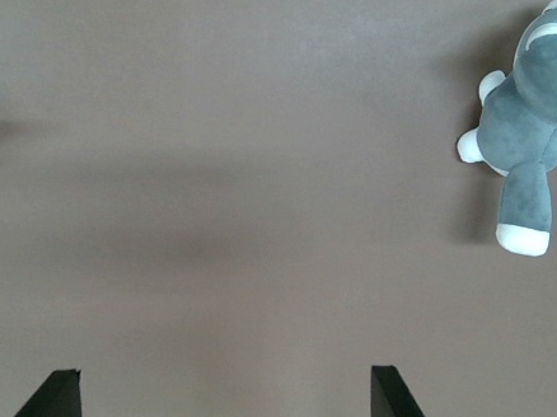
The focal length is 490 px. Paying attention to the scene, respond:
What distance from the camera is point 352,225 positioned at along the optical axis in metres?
0.64

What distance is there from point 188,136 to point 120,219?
0.14 metres

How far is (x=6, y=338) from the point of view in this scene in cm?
67.7

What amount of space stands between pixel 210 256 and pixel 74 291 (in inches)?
7.66

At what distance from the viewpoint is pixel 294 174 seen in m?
0.62

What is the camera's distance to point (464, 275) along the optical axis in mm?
658

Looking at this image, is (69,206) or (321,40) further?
(69,206)

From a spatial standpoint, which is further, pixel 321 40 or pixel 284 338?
pixel 284 338

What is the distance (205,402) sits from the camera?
0.70m

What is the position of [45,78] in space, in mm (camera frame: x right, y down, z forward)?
(-290, -162, 592)

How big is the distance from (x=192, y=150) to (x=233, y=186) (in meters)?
0.07

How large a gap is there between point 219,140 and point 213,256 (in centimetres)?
15.3

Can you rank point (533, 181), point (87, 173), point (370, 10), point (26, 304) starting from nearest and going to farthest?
point (533, 181)
point (370, 10)
point (87, 173)
point (26, 304)

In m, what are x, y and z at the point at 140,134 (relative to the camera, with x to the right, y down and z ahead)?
(-0.174, -0.094, 0.610)

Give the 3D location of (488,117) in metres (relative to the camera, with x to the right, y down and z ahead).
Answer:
(0.237, -0.103, 0.561)

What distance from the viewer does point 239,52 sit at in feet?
1.93

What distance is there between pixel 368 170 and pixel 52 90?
40.7 cm

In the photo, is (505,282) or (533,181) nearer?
(533,181)

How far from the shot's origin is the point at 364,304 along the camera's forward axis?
2.190ft

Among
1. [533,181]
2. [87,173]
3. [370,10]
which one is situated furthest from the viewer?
[87,173]

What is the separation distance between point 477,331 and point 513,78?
13.35 inches

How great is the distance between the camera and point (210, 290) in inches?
26.02

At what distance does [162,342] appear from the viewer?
679 millimetres
